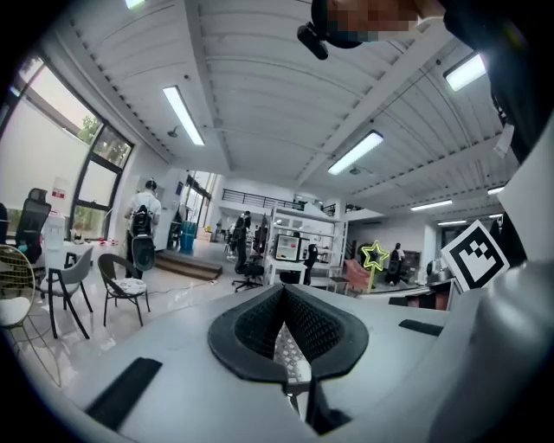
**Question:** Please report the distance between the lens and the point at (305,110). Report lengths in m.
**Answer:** 1.46 metres

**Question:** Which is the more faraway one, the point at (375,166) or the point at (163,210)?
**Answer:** the point at (163,210)

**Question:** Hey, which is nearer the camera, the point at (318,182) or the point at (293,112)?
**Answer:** the point at (293,112)

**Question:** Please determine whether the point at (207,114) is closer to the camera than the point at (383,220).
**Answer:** yes

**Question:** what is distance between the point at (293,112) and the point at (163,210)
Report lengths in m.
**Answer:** 3.59 metres

